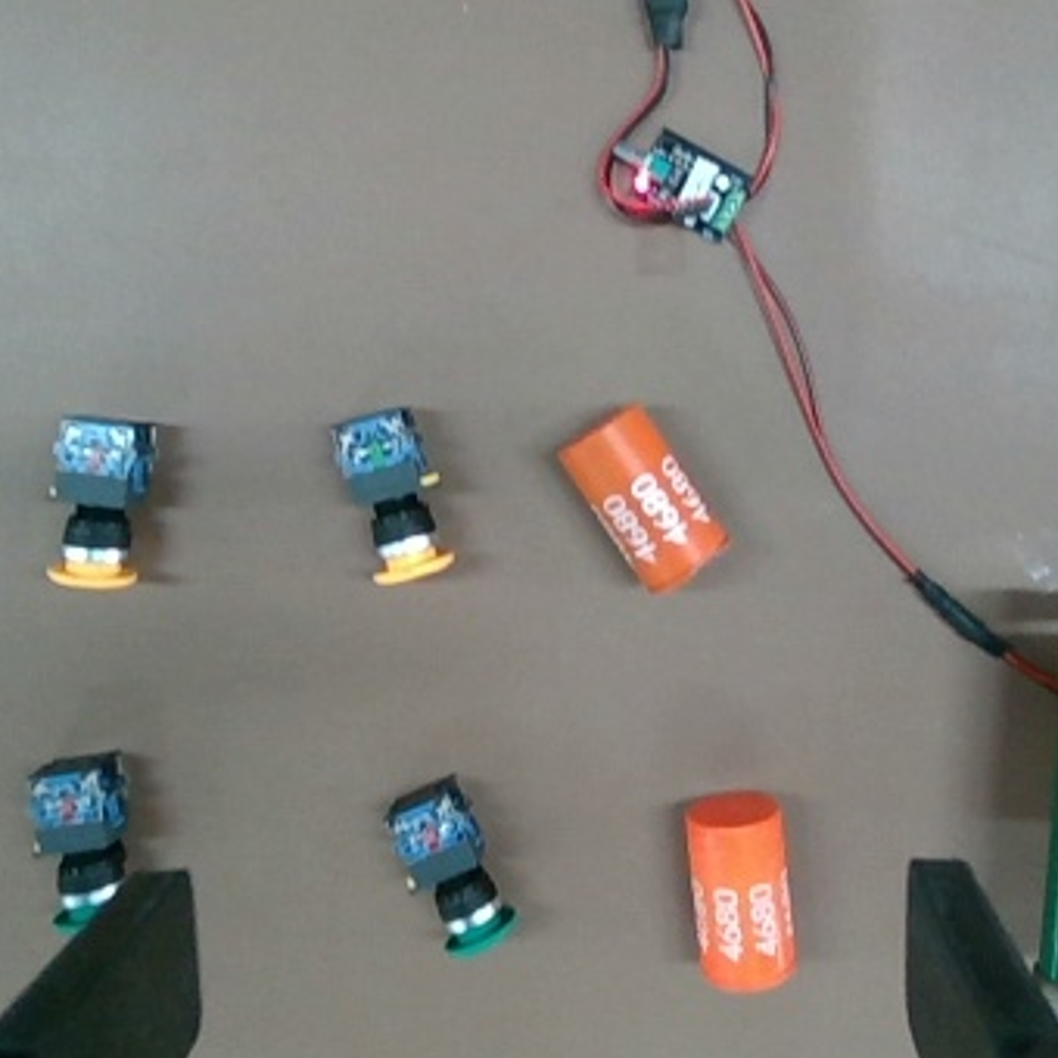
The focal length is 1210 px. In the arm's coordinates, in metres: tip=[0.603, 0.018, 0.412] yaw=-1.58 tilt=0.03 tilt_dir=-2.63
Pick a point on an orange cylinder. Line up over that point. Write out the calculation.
Orange cylinder: at (630, 471)
Spot straight below the gripper: (599, 478)
Error right in the image ≈ 0.014 m
Error up in the image ≈ 0.003 m
Image right, in the arm's axes = (cos(yaw), sin(yaw)) = (cos(-1.58), sin(-1.58)) = (-0.009, -1.000)
Image up, in the arm's axes = (-sin(yaw), cos(yaw)) = (1.000, -0.009)
Move = error right × image right + error up × image up = 0.014 × (-0.009, -1.000) + 0.003 × (1.000, -0.009) = (0.003, -0.014) m
Goal = tip + move = (0.603, 0.018) + (0.003, -0.014) = (0.606, 0.004) m
Distance to move = √(0.003² + (-0.014)²) = 0.014 m
Lined up before moving (within 0.02 m)? 0.014 < 0.02, so yes
